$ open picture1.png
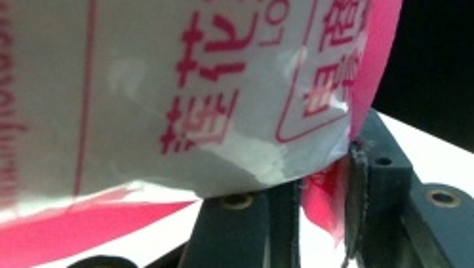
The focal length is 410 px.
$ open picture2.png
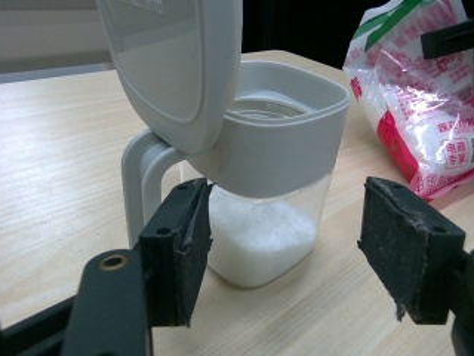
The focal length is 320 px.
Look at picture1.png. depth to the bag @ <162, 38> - 2.1 inches
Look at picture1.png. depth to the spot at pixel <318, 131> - 3.0 inches
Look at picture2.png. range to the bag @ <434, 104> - 10.9 inches
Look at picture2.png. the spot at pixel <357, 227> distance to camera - 8.7 inches
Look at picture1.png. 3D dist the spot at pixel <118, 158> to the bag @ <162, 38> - 0.8 inches
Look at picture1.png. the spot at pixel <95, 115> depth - 2.3 inches
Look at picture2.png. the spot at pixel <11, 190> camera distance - 9.4 inches
